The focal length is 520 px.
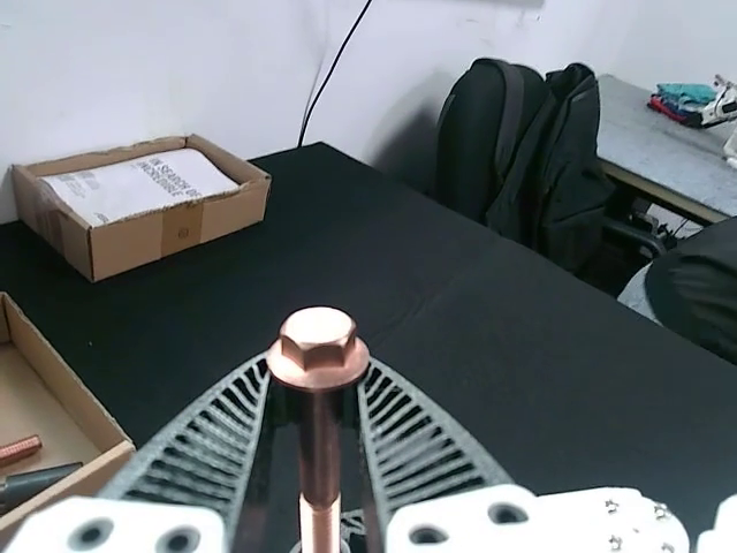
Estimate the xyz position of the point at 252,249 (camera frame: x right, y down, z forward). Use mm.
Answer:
(-117, -19, 573)

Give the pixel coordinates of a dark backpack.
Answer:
[541, 139]

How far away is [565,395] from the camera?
497mm

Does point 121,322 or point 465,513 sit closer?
point 465,513

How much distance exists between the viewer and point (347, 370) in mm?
108

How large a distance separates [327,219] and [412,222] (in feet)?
0.427

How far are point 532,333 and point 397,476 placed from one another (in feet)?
1.723

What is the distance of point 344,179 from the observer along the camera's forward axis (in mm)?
797

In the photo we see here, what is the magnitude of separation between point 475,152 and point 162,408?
77.1 cm

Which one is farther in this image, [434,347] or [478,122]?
[478,122]

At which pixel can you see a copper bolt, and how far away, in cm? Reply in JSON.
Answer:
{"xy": [319, 392], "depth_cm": 10.6}

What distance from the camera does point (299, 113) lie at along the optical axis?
2.652ft

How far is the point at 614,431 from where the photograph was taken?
475 millimetres

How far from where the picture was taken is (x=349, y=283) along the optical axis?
556mm

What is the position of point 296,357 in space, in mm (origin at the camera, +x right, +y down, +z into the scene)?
(-13, 19, 109)

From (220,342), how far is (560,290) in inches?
17.84

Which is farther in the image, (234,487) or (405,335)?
(405,335)

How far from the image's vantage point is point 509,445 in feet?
1.373

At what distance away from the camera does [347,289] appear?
0.546 meters
